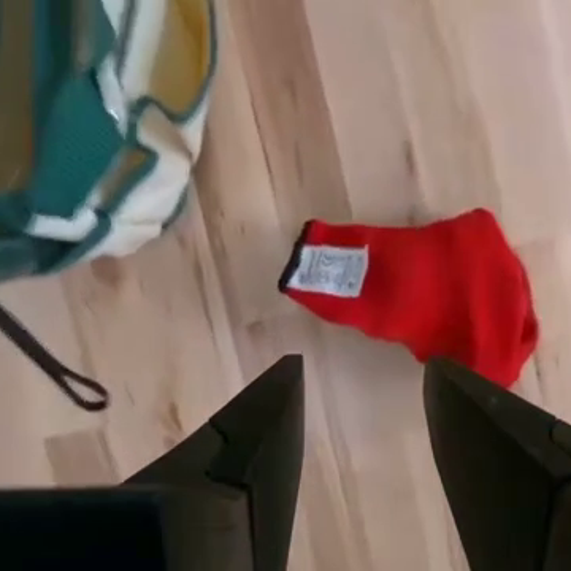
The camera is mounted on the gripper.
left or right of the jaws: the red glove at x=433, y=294 right
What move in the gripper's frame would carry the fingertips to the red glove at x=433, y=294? right 1.7 in, down 1.4 in, forward 5.4 in
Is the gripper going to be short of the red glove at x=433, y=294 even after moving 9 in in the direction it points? no
